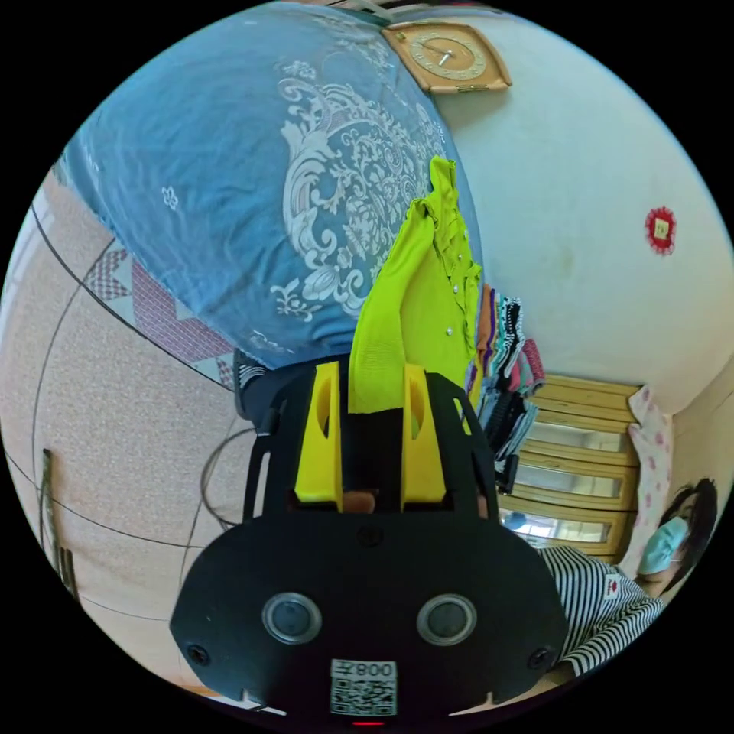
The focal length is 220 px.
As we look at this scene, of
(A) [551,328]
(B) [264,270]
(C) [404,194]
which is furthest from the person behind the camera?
(A) [551,328]

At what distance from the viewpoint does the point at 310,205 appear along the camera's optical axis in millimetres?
200

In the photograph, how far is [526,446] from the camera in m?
1.90

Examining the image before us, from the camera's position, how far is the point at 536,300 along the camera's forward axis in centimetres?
142.9

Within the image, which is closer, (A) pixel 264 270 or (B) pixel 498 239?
(A) pixel 264 270

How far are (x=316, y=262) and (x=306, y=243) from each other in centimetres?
2.6

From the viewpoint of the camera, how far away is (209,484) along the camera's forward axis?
0.76 m

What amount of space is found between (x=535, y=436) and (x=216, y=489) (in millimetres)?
2784

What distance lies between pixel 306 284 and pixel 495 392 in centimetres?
188.4

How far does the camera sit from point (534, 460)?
1778mm

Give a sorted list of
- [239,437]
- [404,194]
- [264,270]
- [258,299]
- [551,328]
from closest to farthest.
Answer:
[264,270]
[258,299]
[404,194]
[239,437]
[551,328]

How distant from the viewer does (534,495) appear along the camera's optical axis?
63.36 inches

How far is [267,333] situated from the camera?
1.245 feet

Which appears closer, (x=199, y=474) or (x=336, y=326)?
(x=336, y=326)

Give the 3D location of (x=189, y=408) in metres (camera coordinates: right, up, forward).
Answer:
(-0.726, -0.140, 0.677)

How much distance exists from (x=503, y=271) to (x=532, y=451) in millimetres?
1839

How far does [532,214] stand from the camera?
880mm

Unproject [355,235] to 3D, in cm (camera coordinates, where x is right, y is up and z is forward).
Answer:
(-2.1, 19.6, 26.7)

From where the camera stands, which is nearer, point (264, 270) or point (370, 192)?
point (264, 270)

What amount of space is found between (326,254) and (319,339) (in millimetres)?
145

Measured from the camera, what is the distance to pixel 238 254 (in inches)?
7.68

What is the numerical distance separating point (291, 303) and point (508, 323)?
1.45 m

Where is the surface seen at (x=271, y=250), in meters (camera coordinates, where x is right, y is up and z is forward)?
(-0.110, 0.137, 0.201)
